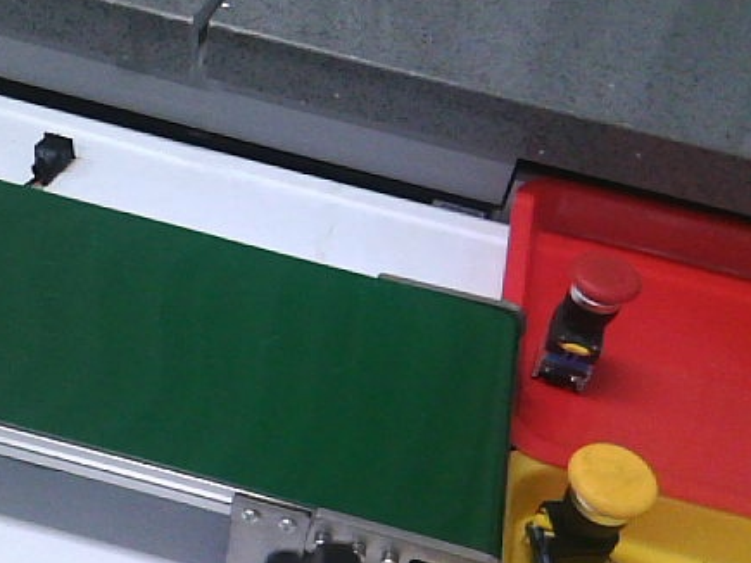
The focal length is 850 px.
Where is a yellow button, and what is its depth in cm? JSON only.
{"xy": [612, 480], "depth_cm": 36.1}
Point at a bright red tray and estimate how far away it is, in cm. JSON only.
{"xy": [731, 375], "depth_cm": 52.3}
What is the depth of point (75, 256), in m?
0.422
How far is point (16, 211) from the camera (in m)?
0.439
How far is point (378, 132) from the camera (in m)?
0.585
